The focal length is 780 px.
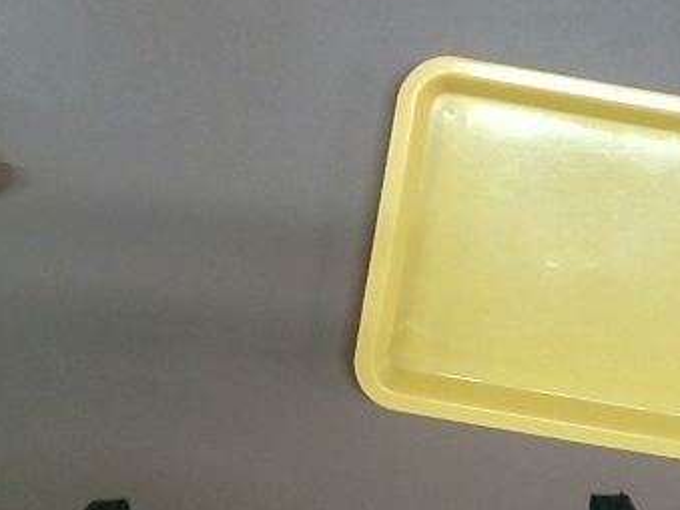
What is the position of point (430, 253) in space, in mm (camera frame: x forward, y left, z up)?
(589, -69, 1)

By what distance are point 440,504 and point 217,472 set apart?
179 millimetres

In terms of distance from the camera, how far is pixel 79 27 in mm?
594

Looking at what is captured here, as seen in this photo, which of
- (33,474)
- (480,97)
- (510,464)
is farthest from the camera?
(33,474)

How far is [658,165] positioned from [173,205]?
36.8cm

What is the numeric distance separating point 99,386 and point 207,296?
0.115m

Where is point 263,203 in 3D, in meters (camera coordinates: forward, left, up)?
(0.598, 0.057, 0.039)

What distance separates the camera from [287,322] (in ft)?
1.999

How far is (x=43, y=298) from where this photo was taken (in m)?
0.629

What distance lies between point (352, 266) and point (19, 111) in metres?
0.279

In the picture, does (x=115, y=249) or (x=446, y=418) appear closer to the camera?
(x=446, y=418)

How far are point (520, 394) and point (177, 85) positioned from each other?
35.0 cm

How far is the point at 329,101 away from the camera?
58.0cm

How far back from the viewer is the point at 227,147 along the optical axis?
0.594m

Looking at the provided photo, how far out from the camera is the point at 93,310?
2.054 feet

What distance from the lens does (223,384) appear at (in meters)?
0.623

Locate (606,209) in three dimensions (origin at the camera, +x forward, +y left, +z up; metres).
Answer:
(0.568, -0.201, 0.034)

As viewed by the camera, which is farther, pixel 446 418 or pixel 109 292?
pixel 109 292

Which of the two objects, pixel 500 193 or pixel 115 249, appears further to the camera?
pixel 115 249

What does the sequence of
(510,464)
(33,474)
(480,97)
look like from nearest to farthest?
(480,97)
(510,464)
(33,474)

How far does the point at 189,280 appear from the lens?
61.3 cm

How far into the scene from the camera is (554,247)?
57.7cm

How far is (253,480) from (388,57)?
34.7 centimetres
